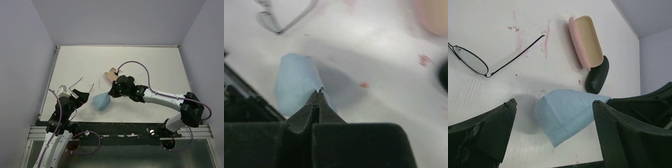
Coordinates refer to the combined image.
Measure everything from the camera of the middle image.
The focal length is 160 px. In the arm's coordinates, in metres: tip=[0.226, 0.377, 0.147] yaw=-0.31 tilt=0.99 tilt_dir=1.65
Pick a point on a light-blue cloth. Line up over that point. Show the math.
Light-blue cloth: pixel (293, 79)
Spot straight below the gripper: (359, 88)
Offset right in the image ≈ -0.048 m
Offset up in the image ≈ 0.016 m
Image right, in the arm's axes = (cos(yaw), sin(yaw)) = (cos(-0.31), sin(-0.31)) = (0.952, -0.305)
Image up, in the arm's axes = (-sin(yaw), cos(yaw)) = (0.305, 0.952)
Move = offset right × image right + offset up × image up = -0.048 × (0.952, -0.305) + 0.016 × (0.305, 0.952) = (-0.041, 0.030) m
Target = tip + move = (0.226, 0.377) + (-0.041, 0.030) = (0.185, 0.407) m
Length of the move = √((-0.041)² + 0.030²) = 0.051 m
Lined up before the move (within 0.02 m)? 0.051 ≥ 0.02, so no
